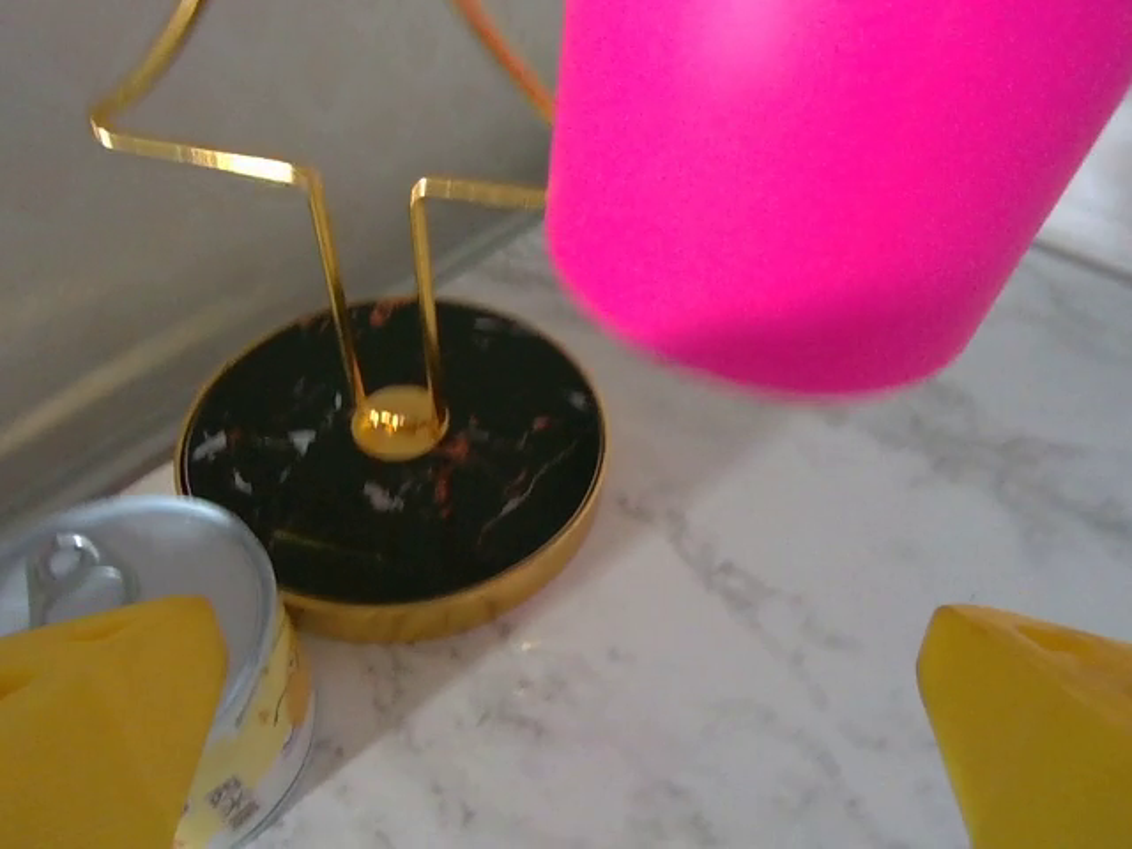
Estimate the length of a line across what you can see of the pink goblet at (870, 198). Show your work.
Physical size ≈ 7.8 cm
Opposite edges: (549, 198), (1058, 198)
Apparent size = 1058 - 549 = 509 px
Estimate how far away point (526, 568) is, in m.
0.22
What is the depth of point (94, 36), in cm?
23.3
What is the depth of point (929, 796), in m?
0.20
